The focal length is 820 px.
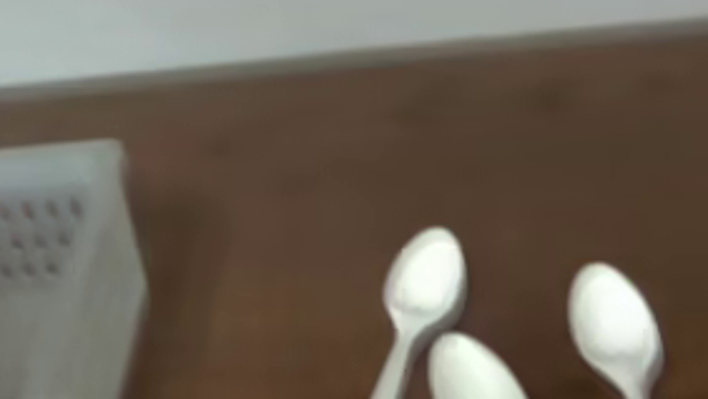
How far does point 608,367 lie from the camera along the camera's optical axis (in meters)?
0.368

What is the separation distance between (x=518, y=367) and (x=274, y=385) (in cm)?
11.4

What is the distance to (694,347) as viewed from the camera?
1.245 feet

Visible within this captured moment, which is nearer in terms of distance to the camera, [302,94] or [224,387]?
[224,387]

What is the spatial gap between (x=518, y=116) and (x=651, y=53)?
0.389ft

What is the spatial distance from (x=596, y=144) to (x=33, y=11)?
1.341 feet

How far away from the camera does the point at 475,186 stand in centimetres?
48.4

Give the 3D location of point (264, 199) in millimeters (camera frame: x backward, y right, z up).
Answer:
(-496, -55, 0)

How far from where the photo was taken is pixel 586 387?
368 millimetres

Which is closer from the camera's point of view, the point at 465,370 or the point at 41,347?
the point at 41,347

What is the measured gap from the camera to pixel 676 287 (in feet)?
1.338

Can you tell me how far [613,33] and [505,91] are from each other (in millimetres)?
107

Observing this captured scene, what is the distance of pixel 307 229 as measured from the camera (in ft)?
1.539

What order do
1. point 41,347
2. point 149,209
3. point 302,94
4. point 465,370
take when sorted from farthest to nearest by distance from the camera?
point 302,94 → point 149,209 → point 465,370 → point 41,347

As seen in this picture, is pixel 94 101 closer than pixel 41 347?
No

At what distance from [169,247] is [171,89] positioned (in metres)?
0.179

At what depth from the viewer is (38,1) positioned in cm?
58.8

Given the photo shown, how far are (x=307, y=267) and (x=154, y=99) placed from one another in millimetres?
227

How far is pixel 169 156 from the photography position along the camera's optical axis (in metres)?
0.540

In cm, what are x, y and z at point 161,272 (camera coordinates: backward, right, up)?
(-45.5, -10.9, -4.1)

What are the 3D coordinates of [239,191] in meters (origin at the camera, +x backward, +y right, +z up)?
(-0.503, -0.071, 0.004)

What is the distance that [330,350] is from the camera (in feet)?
1.308

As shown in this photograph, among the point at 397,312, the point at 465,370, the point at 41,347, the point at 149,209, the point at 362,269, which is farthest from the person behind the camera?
the point at 149,209
